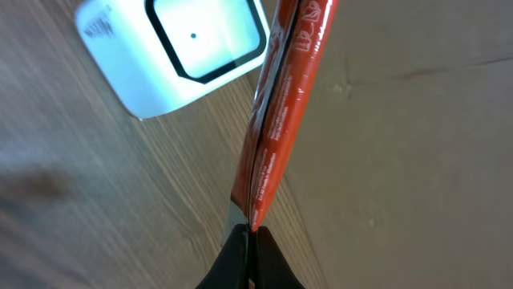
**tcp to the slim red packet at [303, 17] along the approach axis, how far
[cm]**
1.0 centimeters.

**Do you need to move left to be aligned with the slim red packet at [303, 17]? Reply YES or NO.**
NO.

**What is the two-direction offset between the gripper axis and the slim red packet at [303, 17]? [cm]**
Right by 1.4 centimeters, then up by 7.3 centimeters.

